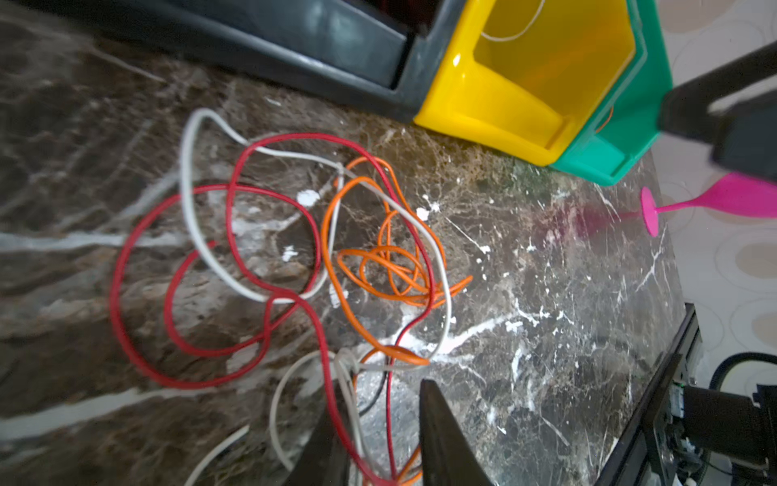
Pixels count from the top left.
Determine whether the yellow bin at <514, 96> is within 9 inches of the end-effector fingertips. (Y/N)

Y

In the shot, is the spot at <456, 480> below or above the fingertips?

below

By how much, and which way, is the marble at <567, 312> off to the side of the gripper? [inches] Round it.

right: 6

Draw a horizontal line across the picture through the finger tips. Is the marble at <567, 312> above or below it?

above

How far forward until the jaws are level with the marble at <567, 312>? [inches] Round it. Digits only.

5

